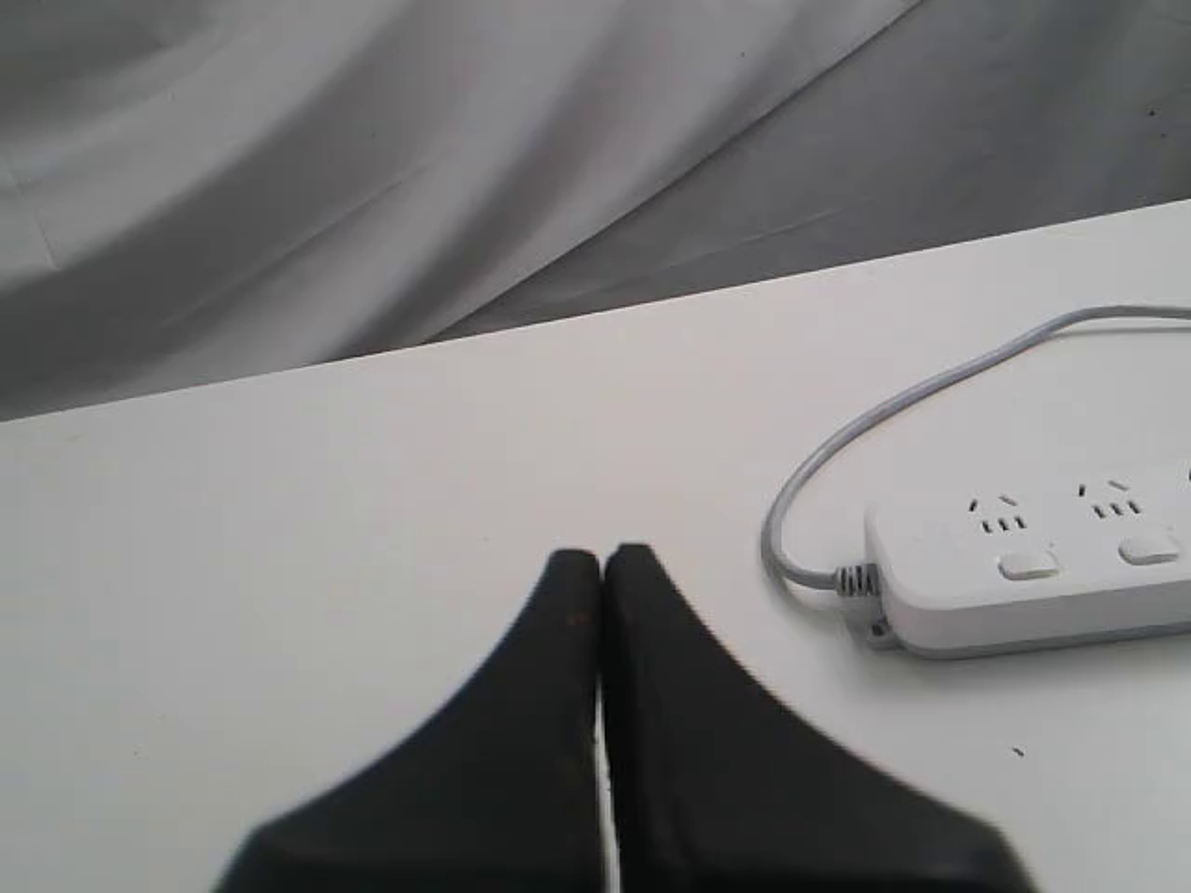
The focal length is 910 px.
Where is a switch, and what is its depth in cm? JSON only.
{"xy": [1018, 566], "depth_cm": 32.7}
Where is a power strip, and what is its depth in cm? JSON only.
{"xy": [1082, 559], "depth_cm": 32.7}
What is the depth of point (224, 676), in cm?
42.3
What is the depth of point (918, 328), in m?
0.562
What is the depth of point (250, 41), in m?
1.042
